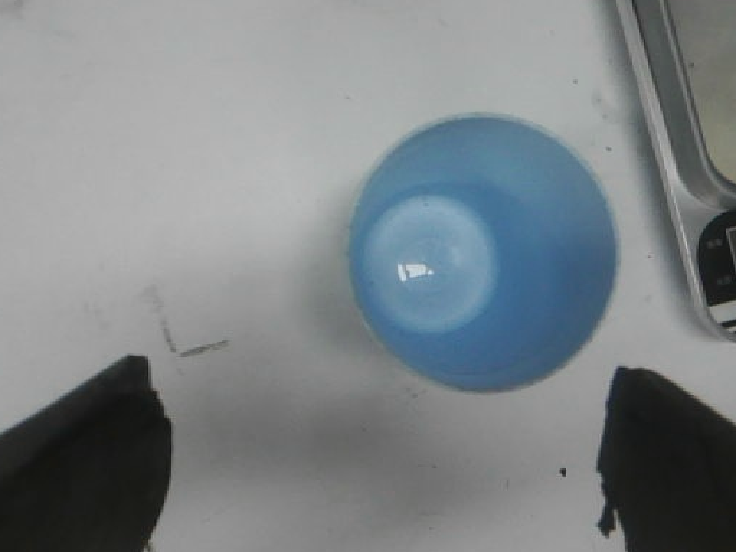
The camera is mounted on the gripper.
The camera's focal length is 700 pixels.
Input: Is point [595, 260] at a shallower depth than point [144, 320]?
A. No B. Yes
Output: B.
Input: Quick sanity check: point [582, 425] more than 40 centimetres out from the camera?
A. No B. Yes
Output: A.
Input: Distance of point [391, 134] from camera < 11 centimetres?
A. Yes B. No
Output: B.
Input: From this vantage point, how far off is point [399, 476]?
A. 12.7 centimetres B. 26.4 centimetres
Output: B.
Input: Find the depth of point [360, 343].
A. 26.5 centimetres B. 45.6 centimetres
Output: A.
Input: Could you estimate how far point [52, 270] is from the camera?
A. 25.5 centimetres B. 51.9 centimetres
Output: A.
